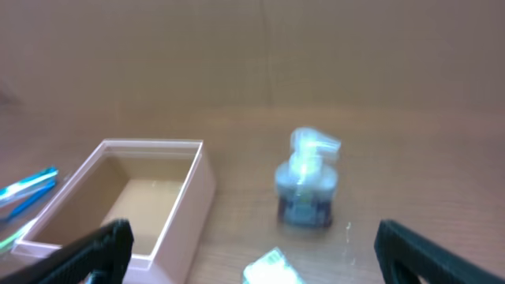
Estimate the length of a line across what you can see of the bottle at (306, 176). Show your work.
Real span ~ 7.9 cm
Endpoints: (275, 173), (337, 180)
Span in the image = sqrt((337 - 275)**2 + (180 - 173)**2) = 62 px
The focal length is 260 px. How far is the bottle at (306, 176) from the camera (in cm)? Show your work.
Depth = focal length * real span / span in the image = 260 * 7.9 / 62 = 33.1 cm
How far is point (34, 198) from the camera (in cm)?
49.3
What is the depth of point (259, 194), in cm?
43.7
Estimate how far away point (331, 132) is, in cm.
53.0
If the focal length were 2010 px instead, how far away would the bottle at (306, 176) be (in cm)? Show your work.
Depth = focal length * real span / span in the image = 2010 * 7.9 / 62 = 256.1 cm
